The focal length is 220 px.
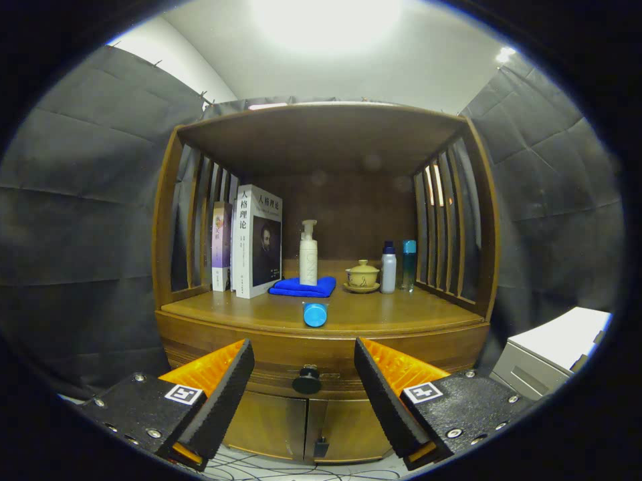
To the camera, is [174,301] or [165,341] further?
[174,301]

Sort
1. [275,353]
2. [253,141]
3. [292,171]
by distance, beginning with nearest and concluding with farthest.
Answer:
[275,353], [253,141], [292,171]

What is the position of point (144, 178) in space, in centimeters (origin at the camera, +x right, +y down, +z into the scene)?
(-83.3, -36.1, 75.1)

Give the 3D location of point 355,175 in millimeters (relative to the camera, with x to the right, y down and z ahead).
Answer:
(107, -227, 635)

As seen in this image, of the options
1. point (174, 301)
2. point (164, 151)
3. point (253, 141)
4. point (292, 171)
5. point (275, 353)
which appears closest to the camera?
point (275, 353)

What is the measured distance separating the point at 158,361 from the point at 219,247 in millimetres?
841

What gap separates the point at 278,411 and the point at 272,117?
56.8cm

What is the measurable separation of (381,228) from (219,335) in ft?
1.716

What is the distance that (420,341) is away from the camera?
0.241 m

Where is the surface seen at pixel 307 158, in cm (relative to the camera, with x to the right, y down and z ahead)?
(-2.9, -23.8, 51.8)

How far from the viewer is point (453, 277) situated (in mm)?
379

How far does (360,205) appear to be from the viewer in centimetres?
63.3

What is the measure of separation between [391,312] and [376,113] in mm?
390

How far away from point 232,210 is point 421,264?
50.9 cm

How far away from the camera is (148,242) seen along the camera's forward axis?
76.3cm

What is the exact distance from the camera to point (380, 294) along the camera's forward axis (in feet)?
1.566

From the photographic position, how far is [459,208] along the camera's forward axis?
13.74 inches

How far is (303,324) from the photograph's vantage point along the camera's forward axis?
286 millimetres

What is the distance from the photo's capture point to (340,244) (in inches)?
24.84

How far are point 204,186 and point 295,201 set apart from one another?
0.279 m

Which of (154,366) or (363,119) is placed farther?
(154,366)

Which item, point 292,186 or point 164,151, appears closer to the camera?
point 292,186

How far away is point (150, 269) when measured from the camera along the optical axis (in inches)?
29.57
